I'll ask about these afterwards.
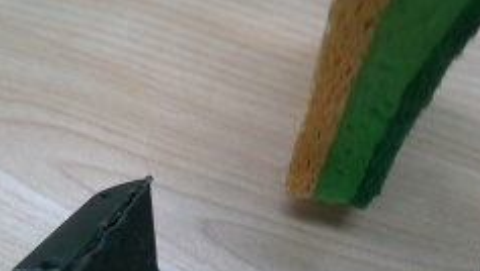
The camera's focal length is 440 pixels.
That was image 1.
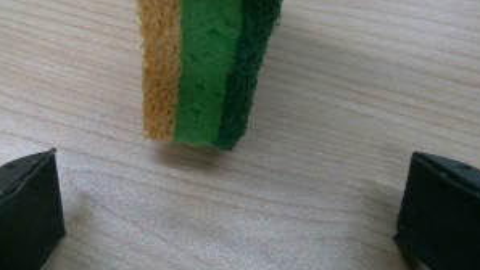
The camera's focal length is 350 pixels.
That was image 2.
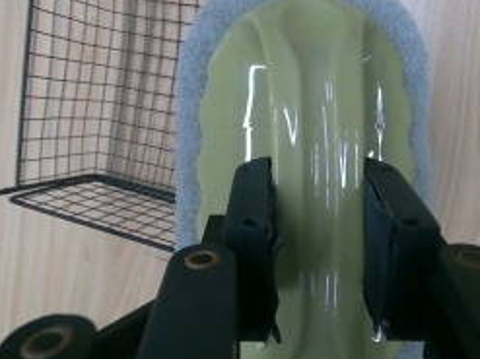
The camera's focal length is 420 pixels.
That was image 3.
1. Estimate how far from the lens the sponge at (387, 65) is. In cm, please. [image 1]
8.8
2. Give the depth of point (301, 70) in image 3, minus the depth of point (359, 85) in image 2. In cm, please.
-3.3
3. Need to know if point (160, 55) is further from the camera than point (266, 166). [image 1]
Yep.
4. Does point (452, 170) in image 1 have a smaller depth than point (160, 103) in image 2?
Nope.
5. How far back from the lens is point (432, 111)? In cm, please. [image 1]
15.7
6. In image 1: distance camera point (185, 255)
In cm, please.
12.9
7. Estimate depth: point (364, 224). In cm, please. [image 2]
10.1
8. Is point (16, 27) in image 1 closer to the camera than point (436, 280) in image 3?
Nope.
